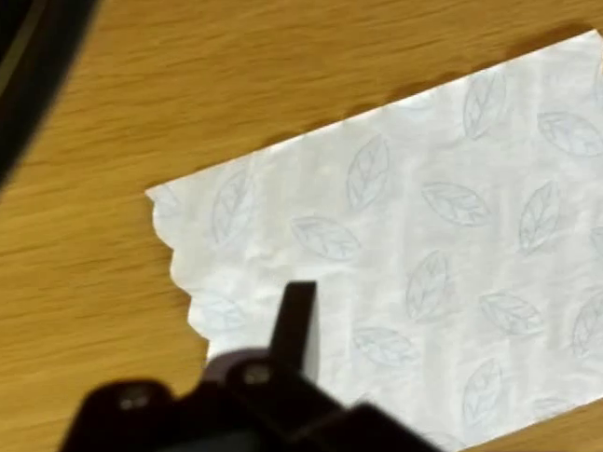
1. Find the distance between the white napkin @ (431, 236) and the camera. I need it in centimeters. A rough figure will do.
35
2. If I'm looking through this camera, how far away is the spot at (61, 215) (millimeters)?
352
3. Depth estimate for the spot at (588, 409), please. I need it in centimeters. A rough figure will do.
37
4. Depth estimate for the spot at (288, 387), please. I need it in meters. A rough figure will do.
0.11
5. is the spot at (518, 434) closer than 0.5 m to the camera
yes
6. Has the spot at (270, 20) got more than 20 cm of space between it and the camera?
yes
